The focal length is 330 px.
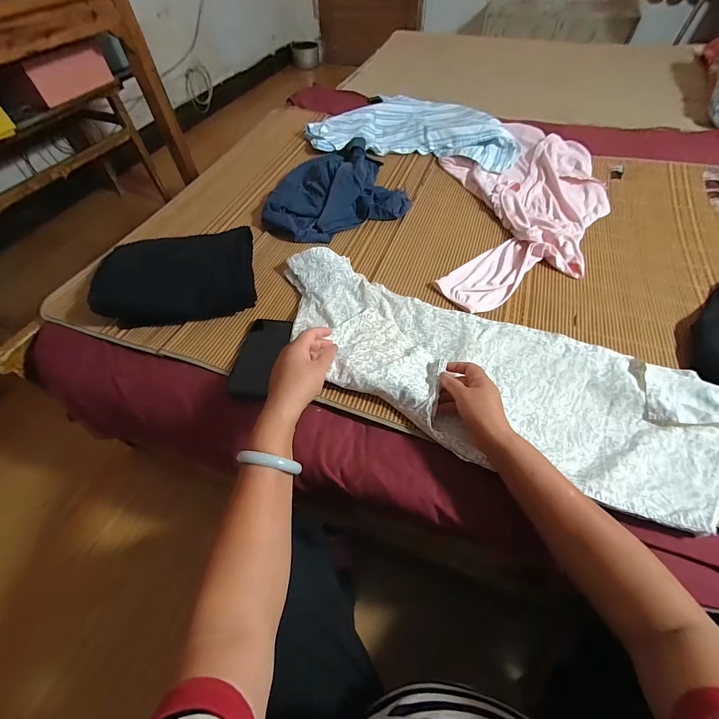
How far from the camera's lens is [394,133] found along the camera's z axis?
100.1cm

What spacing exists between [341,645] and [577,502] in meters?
0.323

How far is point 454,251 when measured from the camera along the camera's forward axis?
748mm

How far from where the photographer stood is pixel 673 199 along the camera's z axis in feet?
2.824

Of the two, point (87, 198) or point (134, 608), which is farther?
point (87, 198)

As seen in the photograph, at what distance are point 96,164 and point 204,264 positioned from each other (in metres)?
1.338

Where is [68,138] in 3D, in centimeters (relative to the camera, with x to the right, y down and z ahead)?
(-121.9, -92.6, 140.3)

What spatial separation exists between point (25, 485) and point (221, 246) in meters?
0.931

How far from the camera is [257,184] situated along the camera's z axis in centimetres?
86.5

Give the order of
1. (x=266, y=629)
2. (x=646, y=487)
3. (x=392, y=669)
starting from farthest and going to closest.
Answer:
(x=392, y=669) > (x=646, y=487) > (x=266, y=629)

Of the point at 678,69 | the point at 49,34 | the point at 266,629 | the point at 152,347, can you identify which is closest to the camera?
the point at 266,629

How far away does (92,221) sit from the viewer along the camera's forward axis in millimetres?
1573

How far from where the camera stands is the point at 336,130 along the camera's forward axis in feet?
3.256

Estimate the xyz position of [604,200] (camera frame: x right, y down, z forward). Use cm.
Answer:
(61.2, -39.8, 83.4)

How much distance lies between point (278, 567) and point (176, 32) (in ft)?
8.314

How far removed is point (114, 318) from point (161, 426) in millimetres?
221

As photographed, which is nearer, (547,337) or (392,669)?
(547,337)

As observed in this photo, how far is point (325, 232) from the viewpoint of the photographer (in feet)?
2.473

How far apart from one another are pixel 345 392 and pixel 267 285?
28.3 cm

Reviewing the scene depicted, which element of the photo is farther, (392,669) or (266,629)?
(392,669)

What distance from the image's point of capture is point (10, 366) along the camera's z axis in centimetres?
59.7

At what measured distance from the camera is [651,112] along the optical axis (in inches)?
46.51

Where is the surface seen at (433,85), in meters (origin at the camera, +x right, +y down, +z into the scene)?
(0.319, -1.178, 1.439)
